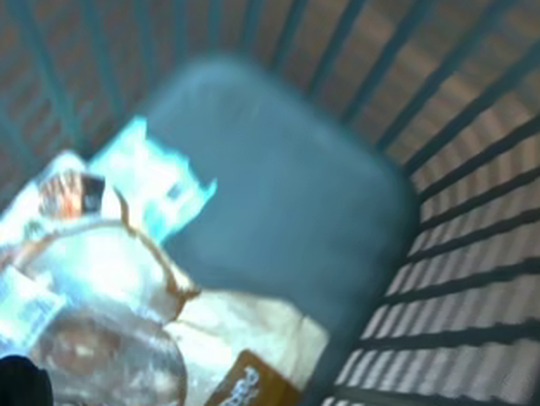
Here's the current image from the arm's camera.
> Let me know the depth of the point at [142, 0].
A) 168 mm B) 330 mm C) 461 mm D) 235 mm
B
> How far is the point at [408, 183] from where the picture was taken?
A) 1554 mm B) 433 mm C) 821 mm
B
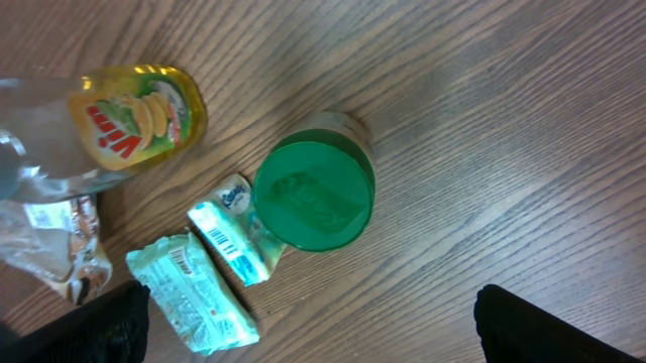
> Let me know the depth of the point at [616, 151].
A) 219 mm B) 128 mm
A
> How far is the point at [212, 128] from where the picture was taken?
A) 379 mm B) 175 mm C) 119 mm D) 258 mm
D
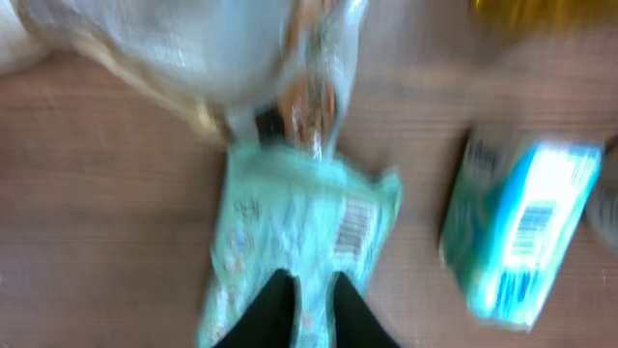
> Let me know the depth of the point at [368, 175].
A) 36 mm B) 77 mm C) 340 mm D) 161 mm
D
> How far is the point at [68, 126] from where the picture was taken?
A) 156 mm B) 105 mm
A
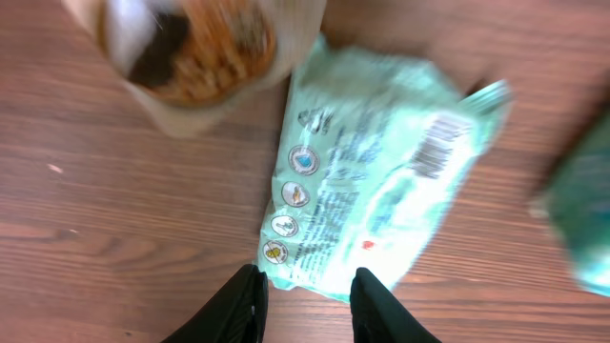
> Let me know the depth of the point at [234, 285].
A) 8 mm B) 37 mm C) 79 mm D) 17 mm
C
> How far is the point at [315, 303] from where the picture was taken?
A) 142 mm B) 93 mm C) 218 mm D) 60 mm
C
